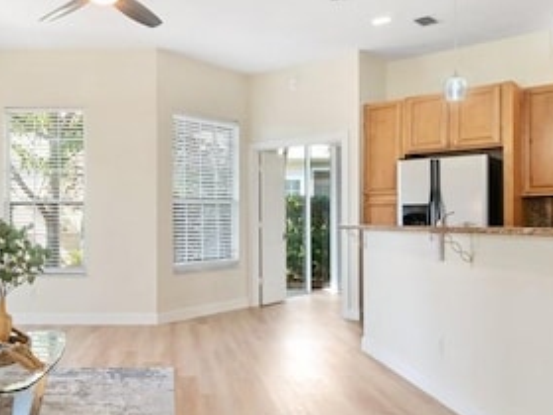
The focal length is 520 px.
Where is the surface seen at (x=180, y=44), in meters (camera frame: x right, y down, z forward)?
(-1.10, -1.79, 5.72)

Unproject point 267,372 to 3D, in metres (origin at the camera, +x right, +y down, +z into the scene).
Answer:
(-0.11, 1.30, 4.11)

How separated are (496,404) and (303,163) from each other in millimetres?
6135

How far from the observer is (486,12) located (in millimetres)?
5518

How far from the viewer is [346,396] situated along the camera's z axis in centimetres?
367

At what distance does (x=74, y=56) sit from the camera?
559 cm

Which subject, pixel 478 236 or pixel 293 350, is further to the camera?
pixel 293 350

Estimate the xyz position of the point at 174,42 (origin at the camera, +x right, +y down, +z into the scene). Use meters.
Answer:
(-1.15, -1.79, 5.63)

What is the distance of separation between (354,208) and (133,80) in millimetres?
2973

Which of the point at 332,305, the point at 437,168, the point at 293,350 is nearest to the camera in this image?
the point at 293,350

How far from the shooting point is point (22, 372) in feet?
7.23

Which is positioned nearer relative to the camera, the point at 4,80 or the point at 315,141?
the point at 4,80

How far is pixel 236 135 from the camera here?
6.98 metres

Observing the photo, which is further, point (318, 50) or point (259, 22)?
point (318, 50)

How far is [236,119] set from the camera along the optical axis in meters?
6.96

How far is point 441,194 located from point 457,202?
17 centimetres

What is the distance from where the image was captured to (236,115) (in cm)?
697

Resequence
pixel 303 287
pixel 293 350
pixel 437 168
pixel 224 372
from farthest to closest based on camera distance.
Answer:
pixel 303 287 > pixel 437 168 > pixel 293 350 > pixel 224 372

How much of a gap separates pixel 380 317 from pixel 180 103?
10.8 feet

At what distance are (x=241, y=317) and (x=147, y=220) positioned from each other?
1.68 metres

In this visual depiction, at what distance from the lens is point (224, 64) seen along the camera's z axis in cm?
662

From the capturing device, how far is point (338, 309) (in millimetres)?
7197

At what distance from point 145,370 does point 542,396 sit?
99.9 inches
